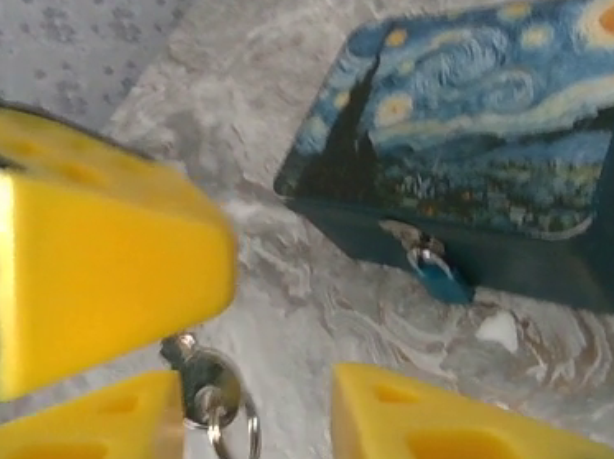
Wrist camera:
The blue-and-yellow painted box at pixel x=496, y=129 sits 22.8 centimetres from the gripper's fingertips.
The along-axis distance from the fingertips to the tiny brass-coloured padlock works out to 19.7 centimetres.
The small silvery key lies ahead of the gripper tips, along the gripper axis, by 1.4 centimetres.
For the fingers to line up with the small silvery key, the hand should shift 0.8 centimetres left.
